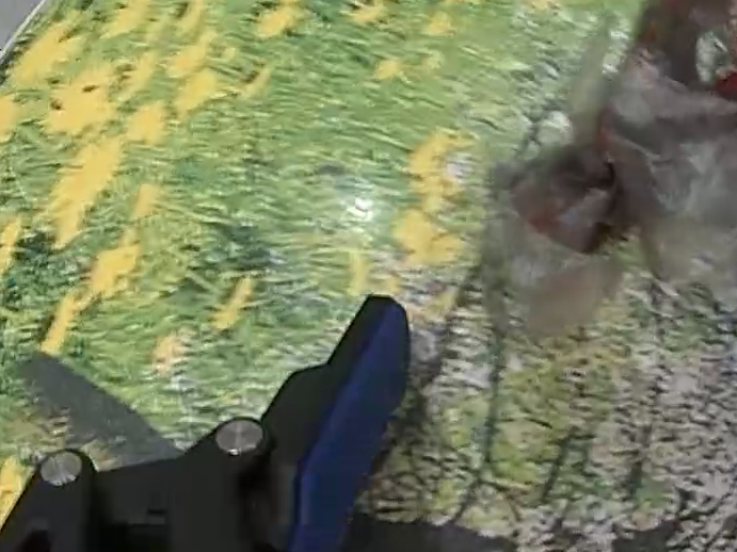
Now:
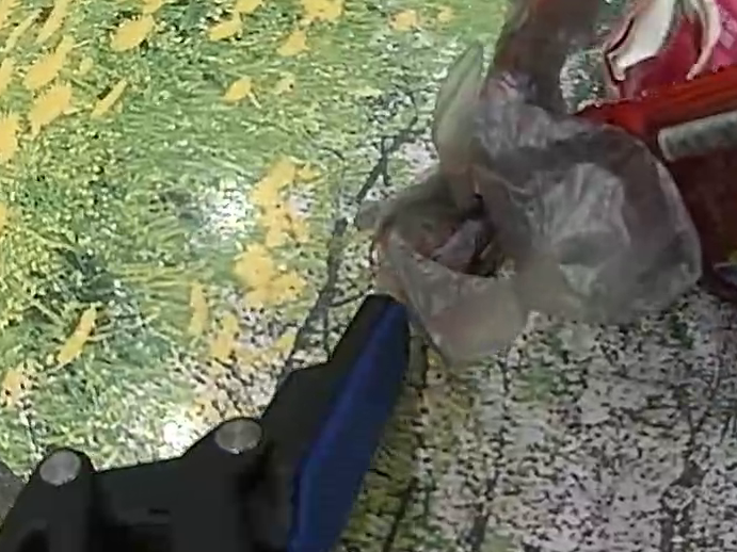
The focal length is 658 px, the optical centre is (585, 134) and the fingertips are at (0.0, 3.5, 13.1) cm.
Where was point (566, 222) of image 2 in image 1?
[698, 186]
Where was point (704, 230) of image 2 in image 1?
out of view
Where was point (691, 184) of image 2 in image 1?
out of view
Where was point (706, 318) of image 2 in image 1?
out of view
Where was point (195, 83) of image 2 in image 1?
[343, 64]
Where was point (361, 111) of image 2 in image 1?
[509, 83]
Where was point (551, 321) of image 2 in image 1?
[702, 274]
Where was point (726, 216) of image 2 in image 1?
out of view
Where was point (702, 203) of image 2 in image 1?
out of view
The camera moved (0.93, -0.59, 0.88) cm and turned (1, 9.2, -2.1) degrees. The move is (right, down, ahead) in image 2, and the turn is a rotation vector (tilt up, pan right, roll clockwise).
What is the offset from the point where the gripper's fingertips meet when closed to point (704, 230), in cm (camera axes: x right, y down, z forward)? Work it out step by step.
Match in image 1: out of view, so can't triangulate
Depth by eye ≈ 14.1 cm
Right of the camera = (x - centre x) × depth / focal length = (704 - 585) × 14.1 / 658 = 2.5 cm
Down from the camera = (y - centre y) × depth / focal length = (230 - 134) × 14.1 / 658 = 2.1 cm
From the fingertips = (right, down, depth) - fingertips = (2.5, 2.1, 14.1) - (0.0, 3.5, 13.1) = (2.5, -1.4, 1.0) cm
Would closing now pinch that exact spot? maybe
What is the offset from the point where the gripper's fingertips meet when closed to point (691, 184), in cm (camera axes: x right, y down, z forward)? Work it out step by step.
Match in image 1: out of view, so can't triangulate
Depth by eye ≈ 13.6 cm
Right of the camera = (x - centre x) × depth / focal length = (691 - 585) × 13.6 / 658 = 2.2 cm
Down from the camera = (y - centre y) × depth / focal length = (184 - 134) × 13.6 / 658 = 1.0 cm
From the fingertips = (right, down, depth) - fingertips = (2.2, 1.0, 13.6) - (0.0, 3.5, 13.1) = (2.2, -2.5, 0.5) cm
Would closing now pinch that exact spot? no
